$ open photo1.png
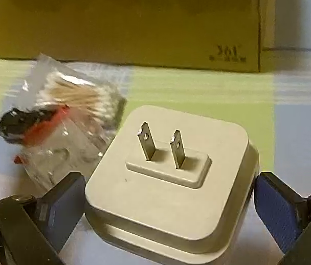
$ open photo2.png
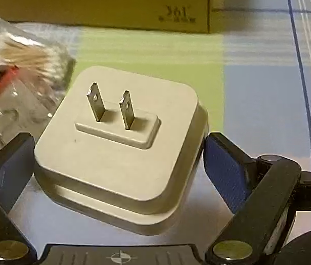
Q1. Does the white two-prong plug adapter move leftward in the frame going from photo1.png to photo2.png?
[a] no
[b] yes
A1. b

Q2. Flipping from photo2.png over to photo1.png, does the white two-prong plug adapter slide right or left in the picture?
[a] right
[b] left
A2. a

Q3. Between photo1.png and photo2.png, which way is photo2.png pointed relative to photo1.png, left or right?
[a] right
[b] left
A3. a

